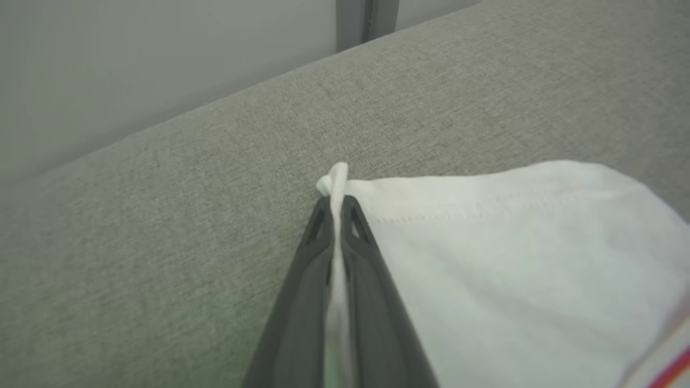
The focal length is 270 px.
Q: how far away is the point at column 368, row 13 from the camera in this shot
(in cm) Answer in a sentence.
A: The distance between the lens and the point at column 368, row 13 is 39.9 centimetres.
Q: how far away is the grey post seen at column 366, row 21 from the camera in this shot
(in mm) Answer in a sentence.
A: From the viewpoint of this photo, the grey post seen at column 366, row 21 is 410 millimetres away.
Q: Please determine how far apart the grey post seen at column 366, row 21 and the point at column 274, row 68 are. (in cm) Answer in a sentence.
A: From the grey post seen at column 366, row 21 to the point at column 274, row 68 it is 16.2 centimetres.
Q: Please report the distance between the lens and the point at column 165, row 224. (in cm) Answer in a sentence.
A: Along the camera's viewing axis, the point at column 165, row 224 is 9.3 centimetres out.
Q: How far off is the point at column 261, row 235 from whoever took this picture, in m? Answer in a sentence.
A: The point at column 261, row 235 sits 0.089 metres from the camera.
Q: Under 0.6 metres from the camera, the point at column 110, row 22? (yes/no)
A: yes
